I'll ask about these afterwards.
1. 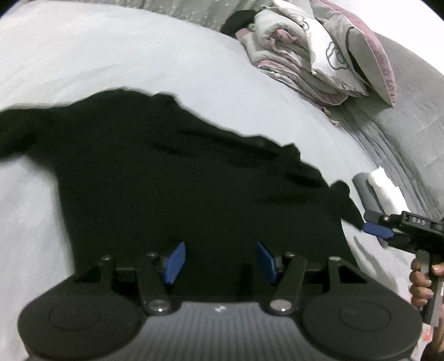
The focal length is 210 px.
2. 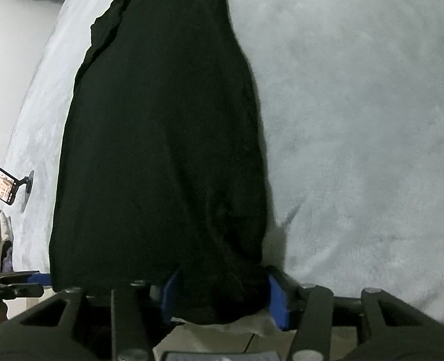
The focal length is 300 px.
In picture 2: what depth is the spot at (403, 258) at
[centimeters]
around 10.3 cm
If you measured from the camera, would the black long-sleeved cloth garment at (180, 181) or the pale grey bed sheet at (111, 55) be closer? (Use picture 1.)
the black long-sleeved cloth garment
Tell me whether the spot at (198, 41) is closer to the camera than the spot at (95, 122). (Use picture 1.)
no
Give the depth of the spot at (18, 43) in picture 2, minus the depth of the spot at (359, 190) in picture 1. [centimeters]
126.8 cm
